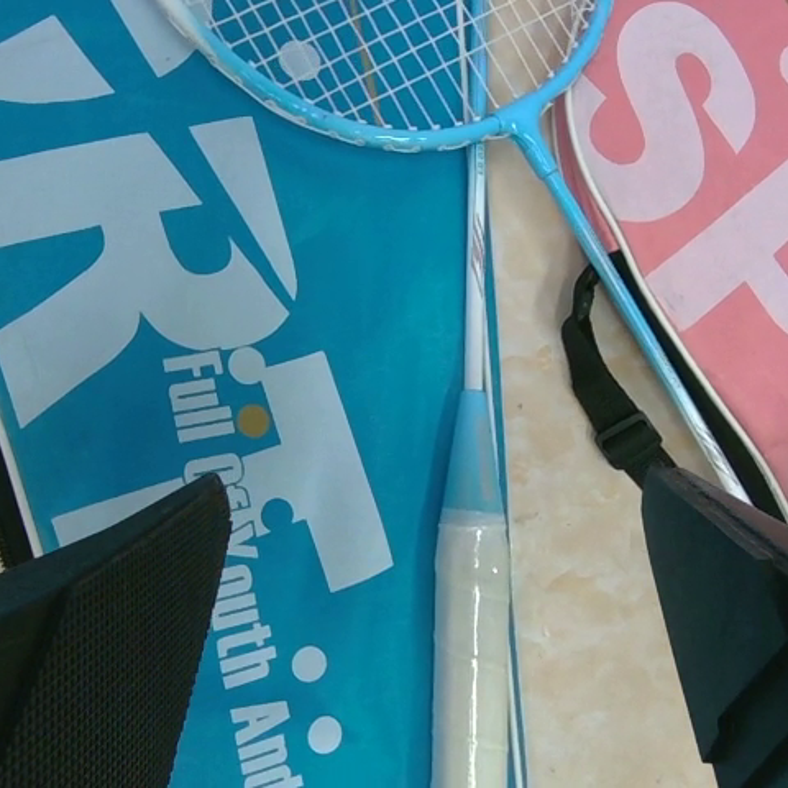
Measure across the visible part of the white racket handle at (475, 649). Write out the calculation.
Real size ≈ 2.6 cm
Opposite edges: (435, 649), (507, 650)
Size in pixels = sqrt((507 - 435)^2 + (650 - 649)^2) = 72 px
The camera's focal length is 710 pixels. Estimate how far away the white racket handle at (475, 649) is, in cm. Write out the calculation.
Depth = focal length * real size / size in pixels = 710 * 2.6 / 72 = 25.6 cm
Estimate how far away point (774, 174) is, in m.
0.31
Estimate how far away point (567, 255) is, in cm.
30.5
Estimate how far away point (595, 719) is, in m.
0.29
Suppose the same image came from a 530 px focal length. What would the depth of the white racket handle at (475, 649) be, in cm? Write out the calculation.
Depth = focal length * real size / size in pixels = 530 * 2.6 / 72 = 19.1 cm
